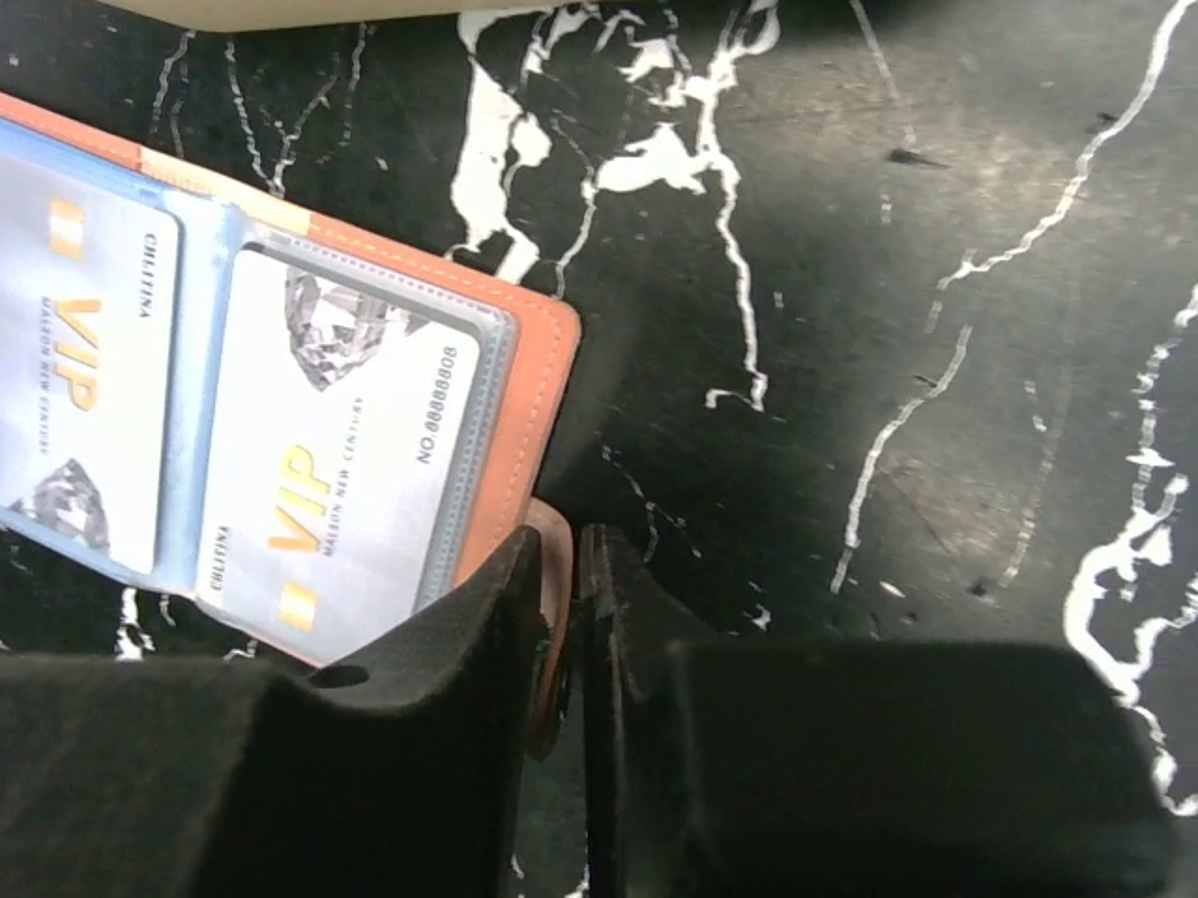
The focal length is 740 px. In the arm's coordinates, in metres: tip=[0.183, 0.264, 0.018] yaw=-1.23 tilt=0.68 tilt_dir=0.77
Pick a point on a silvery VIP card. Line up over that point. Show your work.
Silvery VIP card: pixel (88, 257)
Where the gripper would land: (565, 533)
Offset right in the picture ≈ -0.102 m
Offset up in the picture ≈ 0.054 m
Picture right, in the arm's axes = (cos(yaw), sin(yaw)) = (cos(-1.23), sin(-1.23)) = (0.334, -0.942)
Picture up, in the arm's axes = (-sin(yaw), cos(yaw)) = (0.942, 0.334)
Move = offset right × picture right + offset up × picture up = -0.102 × (0.334, -0.942) + 0.054 × (0.942, 0.334) = (0.017, 0.114) m
New position = tip + move = (0.183, 0.264) + (0.017, 0.114) = (0.200, 0.378) m
Distance to move = √(0.017² + 0.114²) = 0.115 m
Lined up to begin with (within 0.02 m)? 0.115 ≥ 0.02, so no
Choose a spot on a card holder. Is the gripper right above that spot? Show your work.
Card holder: pixel (276, 416)
Where the gripper would land: (565, 533)
Offset right in the picture ≈ -0.060 m
Offset up in the picture ≈ 0.022 m
Picture right, in the arm's axes = (cos(yaw), sin(yaw)) = (cos(-1.23), sin(-1.23)) = (0.334, -0.942)
Picture up, in the arm's axes = (-sin(yaw), cos(yaw)) = (0.942, 0.334)
Move = offset right × picture right + offset up × picture up = -0.060 × (0.334, -0.942) + 0.022 × (0.942, 0.334) = (0.001, 0.064) m
New position = tip + move = (0.183, 0.264) + (0.001, 0.064) = (0.184, 0.328) m
Distance to move = √(0.001² + 0.064²) = 0.064 m
Lined up (within 0.02 m)? 0.064 ≥ 0.02, so no
